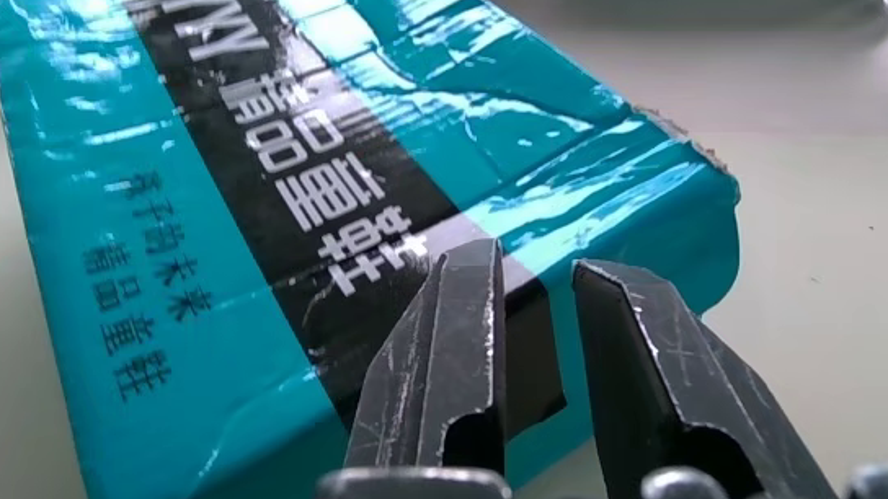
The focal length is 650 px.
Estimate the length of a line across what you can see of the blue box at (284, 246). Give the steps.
Real size: about 14.2 cm
Edges: (44, 304), (695, 148)
Size in pixels = sqrt((695 - 44)^2 + (304 - 148)^2) = 669 px
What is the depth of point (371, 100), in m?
0.164
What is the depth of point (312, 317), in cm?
12.1
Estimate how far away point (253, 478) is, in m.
0.105
